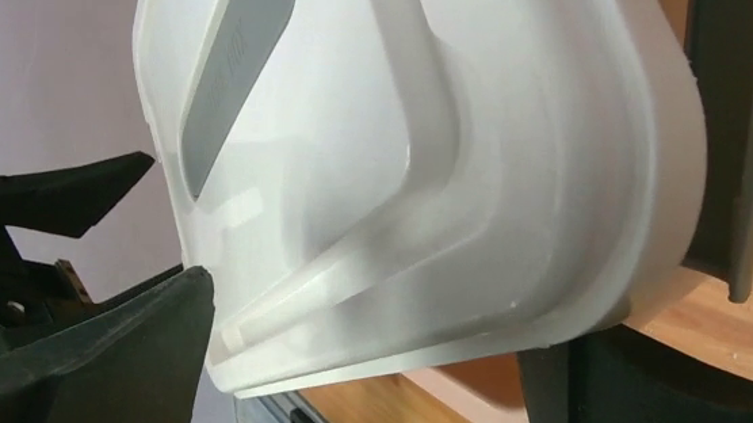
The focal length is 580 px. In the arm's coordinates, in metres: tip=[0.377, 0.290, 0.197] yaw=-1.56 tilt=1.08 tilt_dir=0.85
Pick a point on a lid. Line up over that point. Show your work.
Lid: at (412, 125)
Where the gripper would land: (361, 279)
Offset right in the image ≈ 0.035 m
Offset up in the image ≈ 0.043 m
Image right, in the arm's axes = (cos(yaw), sin(yaw)) = (cos(-1.56), sin(-1.56)) = (0.011, -1.000)
Image up, in the arm's axes = (-sin(yaw), cos(yaw)) = (1.000, 0.011)
Move = offset right × image right + offset up × image up = 0.035 × (0.011, -1.000) + 0.043 × (1.000, 0.011) = (0.043, -0.035) m
Target = tip + move = (0.377, 0.290) + (0.043, -0.035) = (0.420, 0.255) m
Distance to move = √(0.043² + (-0.035)²) = 0.055 m
Lined up already (within 0.02 m)? 0.055 ≥ 0.02, so no
